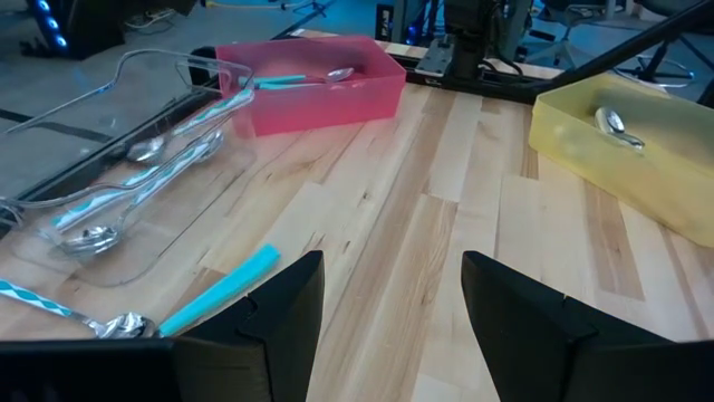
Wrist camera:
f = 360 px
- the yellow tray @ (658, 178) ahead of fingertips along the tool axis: 26.9cm.
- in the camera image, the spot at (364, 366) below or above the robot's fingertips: Below.
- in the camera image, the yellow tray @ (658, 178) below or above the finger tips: Above.
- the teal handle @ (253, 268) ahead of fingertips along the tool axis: 18.1cm.
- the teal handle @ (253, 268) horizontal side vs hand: Left.
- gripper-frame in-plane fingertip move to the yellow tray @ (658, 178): Right: 30.3cm; down: 4.7cm.
